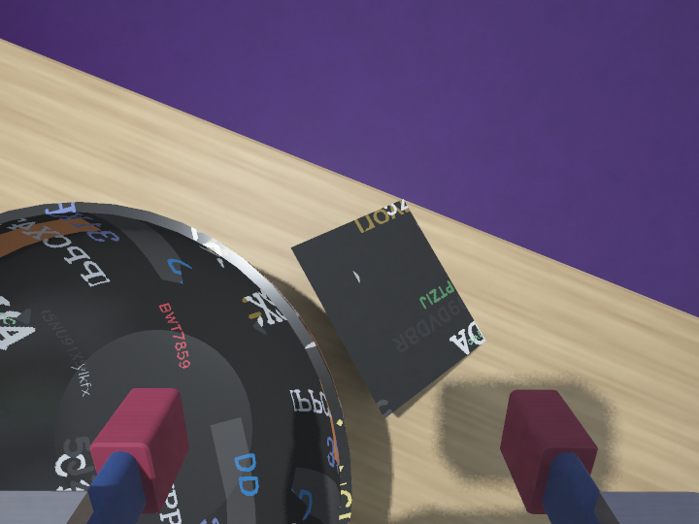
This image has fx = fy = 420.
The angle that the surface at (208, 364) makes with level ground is 0 degrees.
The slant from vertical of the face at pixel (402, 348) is 62 degrees.
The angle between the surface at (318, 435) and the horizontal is 57 degrees.
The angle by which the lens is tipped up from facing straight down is 6 degrees.
